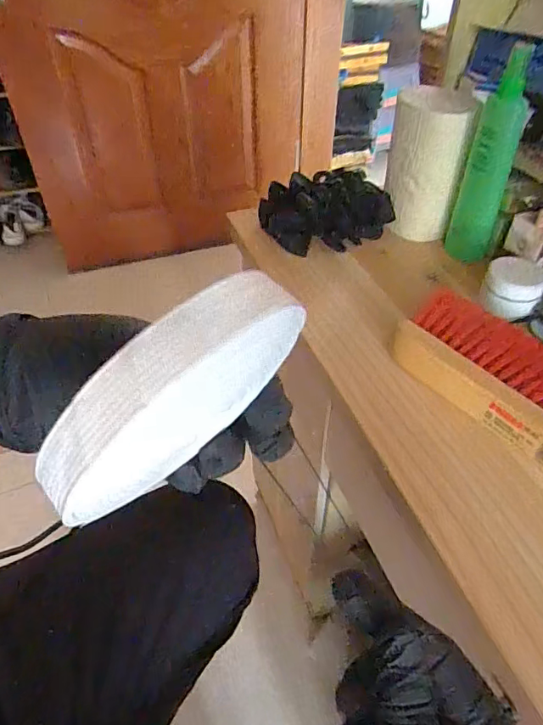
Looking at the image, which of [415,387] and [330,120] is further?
[330,120]

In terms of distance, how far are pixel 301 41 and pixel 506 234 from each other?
1533 millimetres

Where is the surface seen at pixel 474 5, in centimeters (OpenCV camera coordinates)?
(22.9, -40.2, 56.1)

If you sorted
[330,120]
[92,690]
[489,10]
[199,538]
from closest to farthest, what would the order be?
1. [92,690]
2. [199,538]
3. [489,10]
4. [330,120]

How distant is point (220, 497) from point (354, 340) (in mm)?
219

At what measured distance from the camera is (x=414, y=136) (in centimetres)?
54.7

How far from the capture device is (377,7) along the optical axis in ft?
7.476

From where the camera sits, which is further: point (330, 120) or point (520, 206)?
point (330, 120)

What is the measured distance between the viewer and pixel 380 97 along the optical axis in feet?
6.814

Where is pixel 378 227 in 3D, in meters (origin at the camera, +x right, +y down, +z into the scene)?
(0.130, -0.163, 0.601)

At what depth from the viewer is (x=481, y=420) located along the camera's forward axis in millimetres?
385

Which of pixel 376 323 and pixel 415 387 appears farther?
pixel 376 323

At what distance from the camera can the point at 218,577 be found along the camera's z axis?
0.494 meters

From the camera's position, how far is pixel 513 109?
0.449m

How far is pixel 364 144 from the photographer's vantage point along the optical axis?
230.9cm

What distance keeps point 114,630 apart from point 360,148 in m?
2.340

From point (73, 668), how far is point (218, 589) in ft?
0.463

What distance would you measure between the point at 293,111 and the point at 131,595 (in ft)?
6.138

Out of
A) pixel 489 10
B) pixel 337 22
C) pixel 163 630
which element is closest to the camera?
pixel 163 630

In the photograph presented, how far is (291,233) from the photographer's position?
1.903 feet

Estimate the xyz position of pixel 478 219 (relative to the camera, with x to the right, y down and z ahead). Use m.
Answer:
(0.220, -0.152, 0.527)

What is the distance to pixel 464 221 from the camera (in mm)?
541

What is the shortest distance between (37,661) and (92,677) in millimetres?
48
